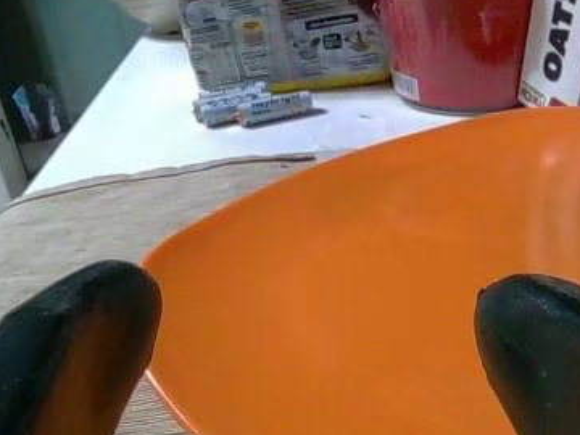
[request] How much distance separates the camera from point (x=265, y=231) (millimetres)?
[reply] I'd estimate 253 millimetres.
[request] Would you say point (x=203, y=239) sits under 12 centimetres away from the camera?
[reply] no
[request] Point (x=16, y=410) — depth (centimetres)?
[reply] Approximately 6.1 centimetres.
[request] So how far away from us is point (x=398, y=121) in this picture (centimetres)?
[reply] That's 37.0 centimetres.
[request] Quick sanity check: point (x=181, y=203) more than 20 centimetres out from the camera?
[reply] yes
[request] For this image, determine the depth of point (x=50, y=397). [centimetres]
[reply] 6.6 centimetres, roughly.
